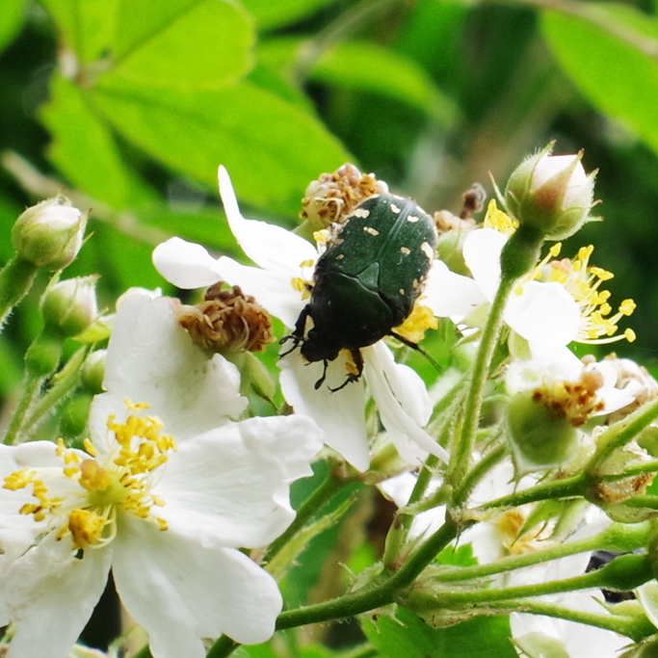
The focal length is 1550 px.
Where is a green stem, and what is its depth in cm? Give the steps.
Position in the image: (555, 552)
Endpoints: (436, 580), (649, 531)
Span in the image = sqrt((649 - 436)**2 + (580 - 531)**2) = 219 px
True span ~ 1.3 cm
Distance = focal length * true span / span in the image = 1550 * 1.3 / 219 = 9.2 cm
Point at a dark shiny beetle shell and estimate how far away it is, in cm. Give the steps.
Position in the image: (367, 279)
Endpoints: (316, 385), (414, 202)
Span in the image = sqrt((414 - 316)**2 + (385 - 202)**2) = 208 px
True span ~ 1.3 cm
Distance = focal length * true span / span in the image = 1550 * 1.3 / 208 = 9.7 cm
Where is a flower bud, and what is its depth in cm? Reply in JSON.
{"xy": [550, 194], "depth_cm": 9.4}
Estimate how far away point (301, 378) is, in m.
0.097
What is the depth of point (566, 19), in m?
0.171
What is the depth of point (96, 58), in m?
0.146
